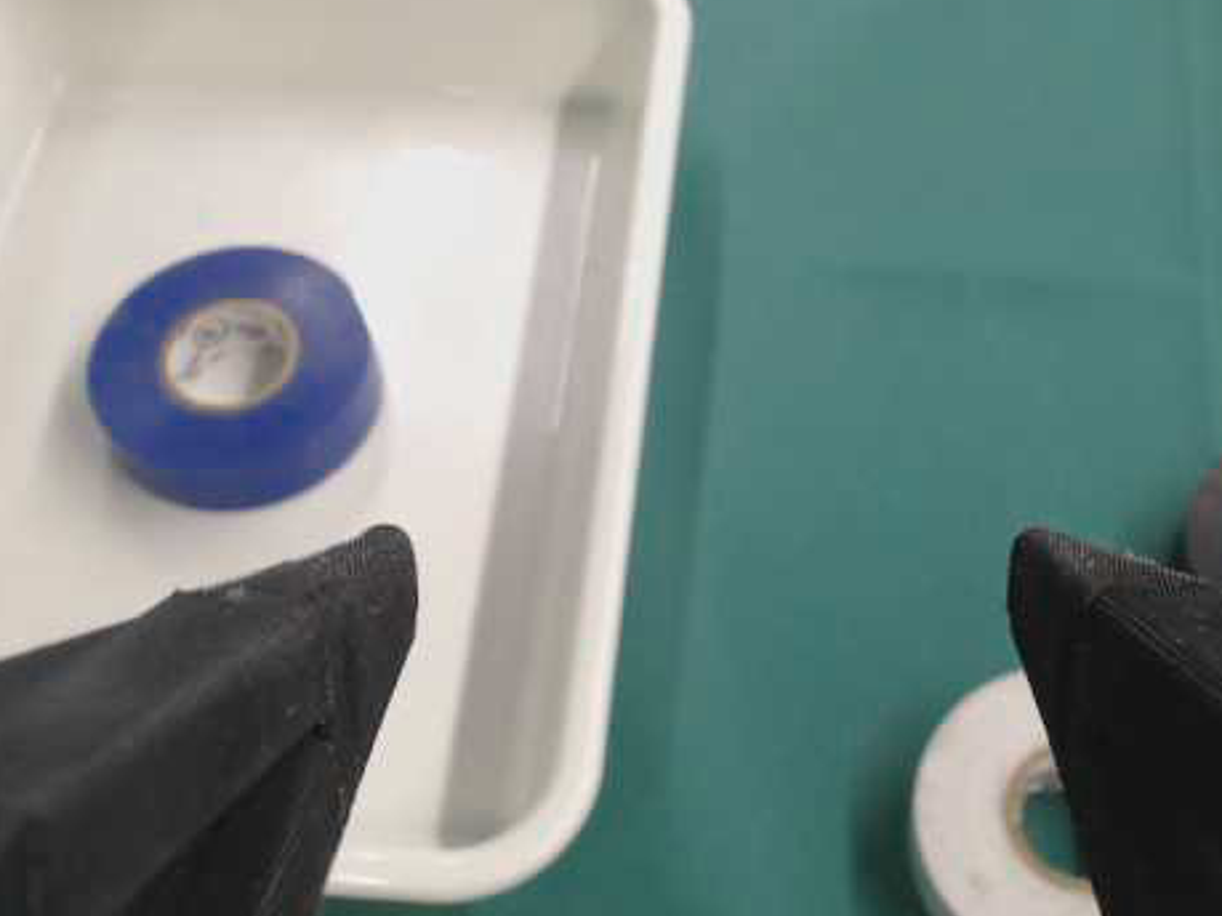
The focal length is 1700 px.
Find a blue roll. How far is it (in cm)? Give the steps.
Position in the image: (232, 371)
Edge pixels: (105, 430), (364, 327)
Size in pixels = sqrt((364 - 105)**2 + (430 - 327)**2) = 279 px
Real size ~ 7.3 cm
Depth = focal length * real size / size in pixels = 1700 * 7.3 / 279 = 44.5 cm
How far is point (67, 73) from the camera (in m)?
0.54
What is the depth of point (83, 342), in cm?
48.6
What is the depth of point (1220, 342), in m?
0.48
